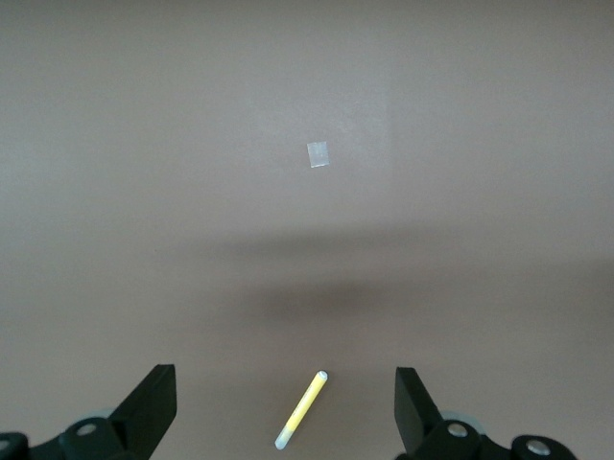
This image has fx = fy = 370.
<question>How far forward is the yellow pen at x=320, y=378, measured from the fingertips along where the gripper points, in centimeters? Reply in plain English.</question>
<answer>Along the tool axis, the yellow pen at x=320, y=378 sits beyond the tool tip by 33.1 cm.</answer>
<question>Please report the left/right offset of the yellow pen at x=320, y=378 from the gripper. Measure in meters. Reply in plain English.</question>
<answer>Taken left-right from the claw, the yellow pen at x=320, y=378 is located 0.025 m right.</answer>
